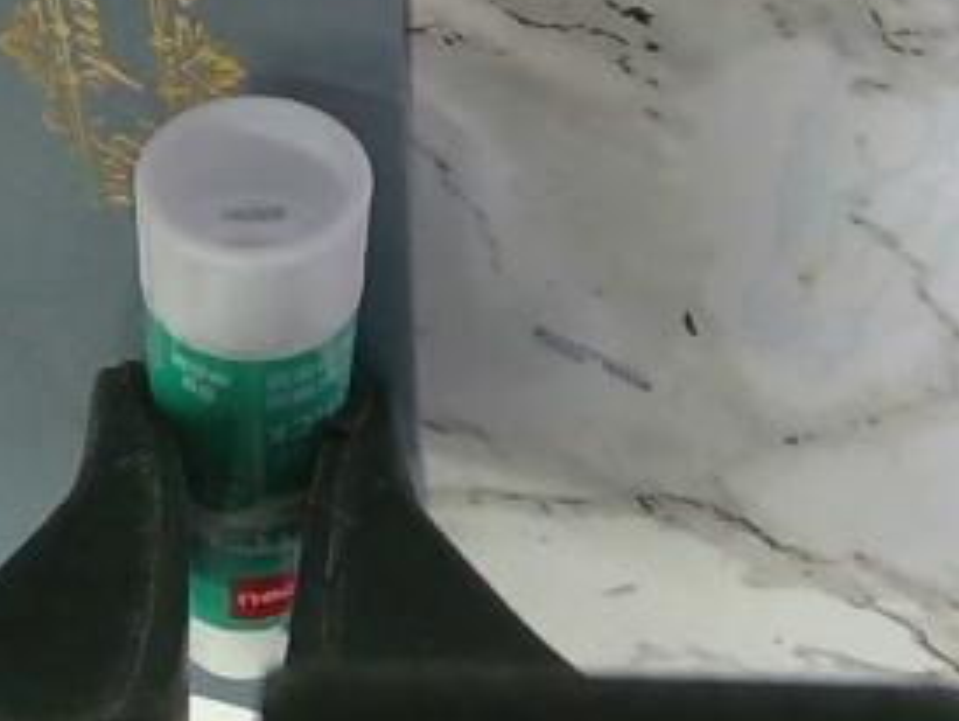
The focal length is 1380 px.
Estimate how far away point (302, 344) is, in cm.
11.5
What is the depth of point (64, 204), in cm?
14.5
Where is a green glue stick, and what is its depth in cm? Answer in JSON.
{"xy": [257, 187], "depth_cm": 11.1}
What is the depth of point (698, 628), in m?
0.156
